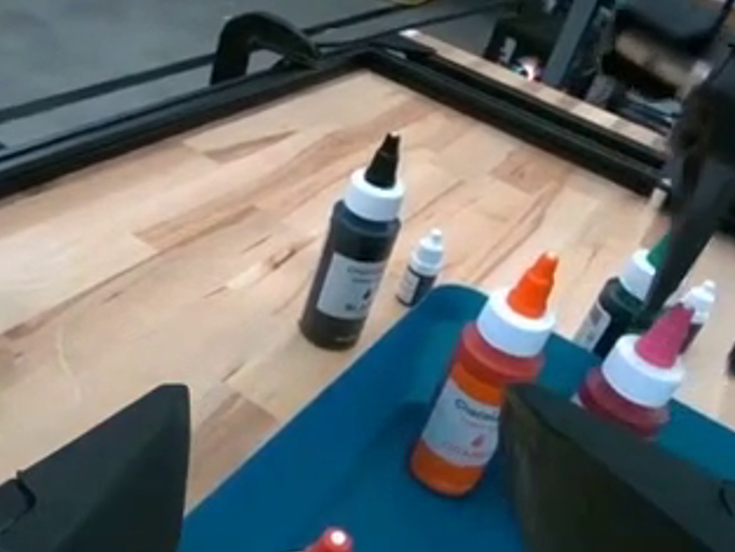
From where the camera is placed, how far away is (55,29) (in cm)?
287.6

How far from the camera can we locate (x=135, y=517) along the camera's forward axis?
0.078 meters

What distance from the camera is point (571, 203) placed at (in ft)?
2.146

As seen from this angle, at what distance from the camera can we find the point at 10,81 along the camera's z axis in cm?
243.4

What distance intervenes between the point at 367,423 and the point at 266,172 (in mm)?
257

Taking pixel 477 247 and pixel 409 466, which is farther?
pixel 477 247

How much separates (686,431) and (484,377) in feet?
0.320

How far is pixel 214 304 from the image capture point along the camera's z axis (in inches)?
16.22

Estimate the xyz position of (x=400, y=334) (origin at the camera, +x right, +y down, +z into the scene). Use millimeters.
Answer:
(13, 26, 340)

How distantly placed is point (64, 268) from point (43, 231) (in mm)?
37

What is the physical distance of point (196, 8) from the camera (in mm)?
3467

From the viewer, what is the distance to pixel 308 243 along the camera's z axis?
48.9 centimetres

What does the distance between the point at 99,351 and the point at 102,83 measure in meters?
2.487

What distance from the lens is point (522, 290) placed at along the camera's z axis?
0.987ft

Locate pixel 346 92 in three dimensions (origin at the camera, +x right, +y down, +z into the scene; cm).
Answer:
(-2.2, -17.2, 72.1)

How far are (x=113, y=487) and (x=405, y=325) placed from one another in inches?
10.68

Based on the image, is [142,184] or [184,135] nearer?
[142,184]

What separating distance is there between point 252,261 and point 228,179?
0.318 ft

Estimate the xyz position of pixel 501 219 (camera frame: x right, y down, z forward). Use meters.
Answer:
(0.099, -0.043, 0.594)

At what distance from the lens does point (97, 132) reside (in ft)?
1.631

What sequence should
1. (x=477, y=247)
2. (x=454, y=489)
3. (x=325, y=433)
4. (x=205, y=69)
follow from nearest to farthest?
(x=325, y=433) → (x=454, y=489) → (x=477, y=247) → (x=205, y=69)

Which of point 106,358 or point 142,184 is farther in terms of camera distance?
point 142,184

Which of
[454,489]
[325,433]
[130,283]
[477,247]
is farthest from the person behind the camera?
[477,247]
